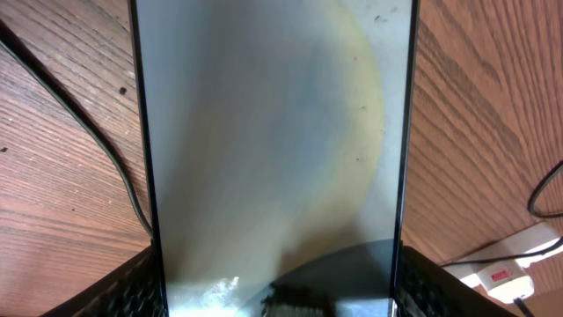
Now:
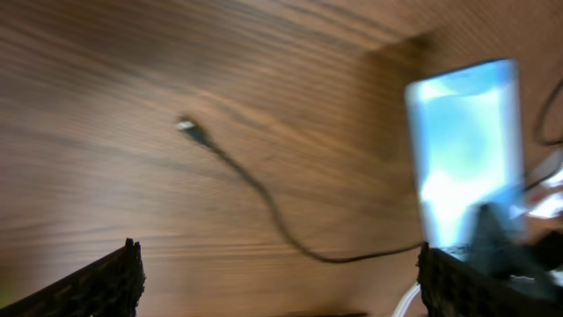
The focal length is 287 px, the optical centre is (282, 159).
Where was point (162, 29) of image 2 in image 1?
out of view
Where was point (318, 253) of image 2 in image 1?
hidden
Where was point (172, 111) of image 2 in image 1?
out of view
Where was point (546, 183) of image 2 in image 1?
[516, 262]
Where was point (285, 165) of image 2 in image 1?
hidden
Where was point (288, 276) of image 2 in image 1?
hidden
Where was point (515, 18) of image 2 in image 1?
out of view
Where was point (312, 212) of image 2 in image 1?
hidden
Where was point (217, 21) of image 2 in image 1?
out of view
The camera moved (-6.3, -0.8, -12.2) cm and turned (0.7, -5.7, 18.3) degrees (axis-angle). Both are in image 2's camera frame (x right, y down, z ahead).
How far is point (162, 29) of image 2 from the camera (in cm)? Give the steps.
Same point in image 1: out of view, so can't triangulate
Depth by eye ≈ 18.7 cm
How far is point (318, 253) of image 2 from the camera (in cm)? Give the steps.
Same point in image 1: hidden, so can't triangulate
Depth by eye ≈ 41.8 cm
